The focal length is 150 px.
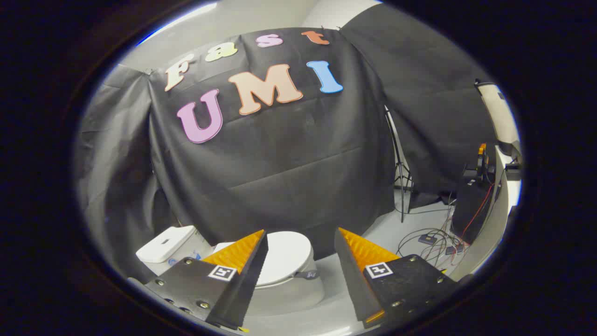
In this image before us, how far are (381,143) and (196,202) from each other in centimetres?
124.5

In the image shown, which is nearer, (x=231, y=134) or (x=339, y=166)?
(x=231, y=134)

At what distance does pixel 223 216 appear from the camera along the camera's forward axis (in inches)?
30.47

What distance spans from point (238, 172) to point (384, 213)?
3.702ft

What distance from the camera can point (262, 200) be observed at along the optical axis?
2.653 ft

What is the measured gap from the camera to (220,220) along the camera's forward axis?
30.32 inches

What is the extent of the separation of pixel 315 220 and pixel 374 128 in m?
0.77

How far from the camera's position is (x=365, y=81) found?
31.75 inches

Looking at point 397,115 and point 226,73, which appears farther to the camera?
point 397,115

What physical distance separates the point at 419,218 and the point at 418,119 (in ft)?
2.65

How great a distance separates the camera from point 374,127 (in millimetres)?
869

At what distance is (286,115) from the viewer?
0.78 meters

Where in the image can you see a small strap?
[308,274]

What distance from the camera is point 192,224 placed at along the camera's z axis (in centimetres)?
71.0

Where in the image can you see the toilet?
[280,275]

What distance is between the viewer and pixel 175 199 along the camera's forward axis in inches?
25.43

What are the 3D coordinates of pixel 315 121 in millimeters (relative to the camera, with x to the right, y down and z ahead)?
(74, -346, 821)

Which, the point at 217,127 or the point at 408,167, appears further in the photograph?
the point at 408,167

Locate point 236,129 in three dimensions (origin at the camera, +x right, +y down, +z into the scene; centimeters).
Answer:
(-34.8, -27.0, 73.3)

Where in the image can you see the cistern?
[165, 243]
